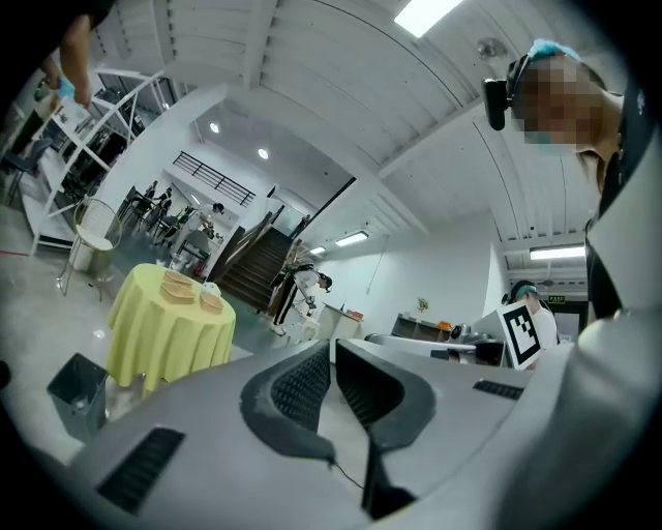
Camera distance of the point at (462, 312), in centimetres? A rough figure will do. roughly 132cm
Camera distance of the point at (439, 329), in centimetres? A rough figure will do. roughly 141cm
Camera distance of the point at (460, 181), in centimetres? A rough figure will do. roughly 140cm
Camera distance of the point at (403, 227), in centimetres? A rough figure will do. roughly 273cm
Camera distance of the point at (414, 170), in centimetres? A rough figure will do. roughly 161cm
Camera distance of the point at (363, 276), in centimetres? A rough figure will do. roughly 318cm
